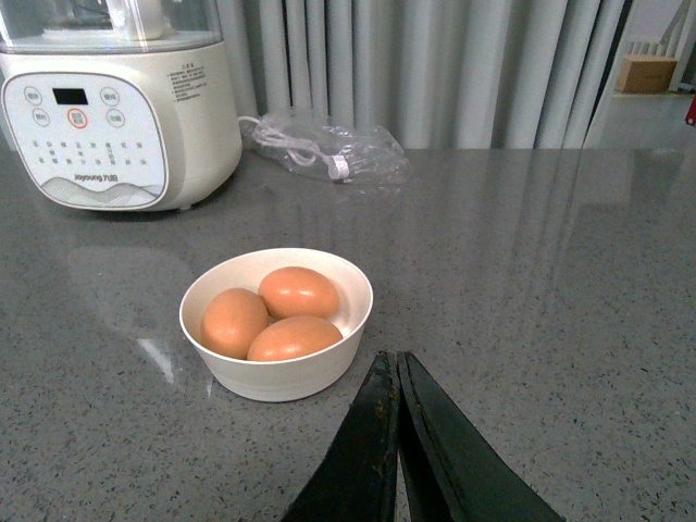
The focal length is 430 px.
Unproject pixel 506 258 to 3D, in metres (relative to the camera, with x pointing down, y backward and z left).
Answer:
(-0.007, -0.395, -0.143)

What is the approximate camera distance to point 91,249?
416mm

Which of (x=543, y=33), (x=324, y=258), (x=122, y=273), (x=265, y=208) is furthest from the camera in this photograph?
(x=543, y=33)

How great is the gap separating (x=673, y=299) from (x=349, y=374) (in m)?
0.266

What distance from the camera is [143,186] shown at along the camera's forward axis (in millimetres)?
424

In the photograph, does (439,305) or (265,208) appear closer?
(439,305)

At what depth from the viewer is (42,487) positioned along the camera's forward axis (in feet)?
0.696

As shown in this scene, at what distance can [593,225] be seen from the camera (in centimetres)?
44.9

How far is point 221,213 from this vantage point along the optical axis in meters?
0.486

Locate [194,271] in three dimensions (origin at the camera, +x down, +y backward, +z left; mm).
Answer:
(4, -382, 137)

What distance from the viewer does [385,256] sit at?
15.82 inches

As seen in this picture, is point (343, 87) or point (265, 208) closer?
point (265, 208)

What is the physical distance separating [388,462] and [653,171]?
2.202 feet

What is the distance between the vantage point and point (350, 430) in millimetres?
73

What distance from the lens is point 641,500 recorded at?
20.3 cm

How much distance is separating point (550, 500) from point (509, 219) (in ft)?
1.040

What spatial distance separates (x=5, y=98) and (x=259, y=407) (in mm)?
371

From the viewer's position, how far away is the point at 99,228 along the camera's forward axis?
0.455m

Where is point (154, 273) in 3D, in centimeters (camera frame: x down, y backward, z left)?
(0.6, -37.9, 17.1)

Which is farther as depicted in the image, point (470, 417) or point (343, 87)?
point (343, 87)

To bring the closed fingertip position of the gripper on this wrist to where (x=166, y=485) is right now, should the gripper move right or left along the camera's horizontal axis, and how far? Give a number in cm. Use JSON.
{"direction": "left", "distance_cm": 9.8}

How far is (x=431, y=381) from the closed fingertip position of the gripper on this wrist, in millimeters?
17

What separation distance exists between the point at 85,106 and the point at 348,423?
424 millimetres

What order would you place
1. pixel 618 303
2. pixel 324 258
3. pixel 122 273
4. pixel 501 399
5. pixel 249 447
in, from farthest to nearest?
pixel 122 273
pixel 618 303
pixel 324 258
pixel 501 399
pixel 249 447

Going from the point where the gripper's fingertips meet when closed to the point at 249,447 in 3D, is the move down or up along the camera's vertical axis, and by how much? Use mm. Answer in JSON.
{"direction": "down", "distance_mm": 74}

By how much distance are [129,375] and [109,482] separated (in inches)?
2.95

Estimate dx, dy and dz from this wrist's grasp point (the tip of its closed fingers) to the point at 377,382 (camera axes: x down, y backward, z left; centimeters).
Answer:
(0.1, 1.4, 0.2)
